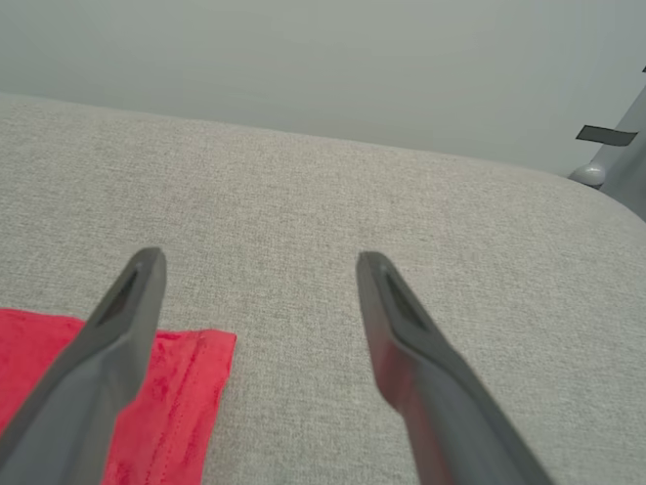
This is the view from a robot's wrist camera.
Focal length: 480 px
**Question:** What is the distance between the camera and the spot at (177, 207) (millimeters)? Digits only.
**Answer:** 270

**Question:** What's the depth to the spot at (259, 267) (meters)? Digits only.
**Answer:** 0.252

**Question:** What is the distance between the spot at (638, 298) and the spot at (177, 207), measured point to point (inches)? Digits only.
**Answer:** 11.0

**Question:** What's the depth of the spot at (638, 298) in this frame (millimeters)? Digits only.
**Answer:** 316

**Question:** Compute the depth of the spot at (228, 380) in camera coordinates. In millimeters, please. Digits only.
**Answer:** 205

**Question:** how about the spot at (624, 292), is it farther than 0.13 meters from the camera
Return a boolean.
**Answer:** true

